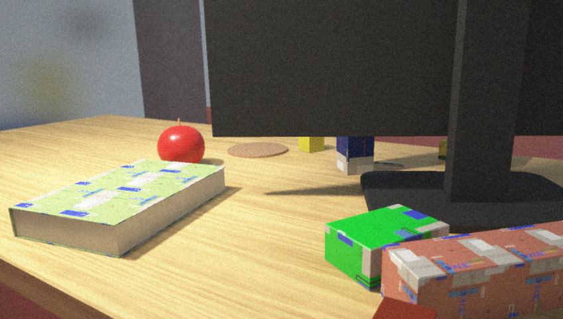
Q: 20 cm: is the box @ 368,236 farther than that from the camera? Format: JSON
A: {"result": true}
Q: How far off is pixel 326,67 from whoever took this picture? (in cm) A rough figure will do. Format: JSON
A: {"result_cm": 42}
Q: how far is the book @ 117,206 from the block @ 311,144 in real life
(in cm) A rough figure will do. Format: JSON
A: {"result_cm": 36}
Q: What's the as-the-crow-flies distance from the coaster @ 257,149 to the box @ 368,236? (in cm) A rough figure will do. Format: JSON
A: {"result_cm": 41}
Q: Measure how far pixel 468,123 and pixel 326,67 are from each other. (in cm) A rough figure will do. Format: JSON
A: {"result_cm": 15}
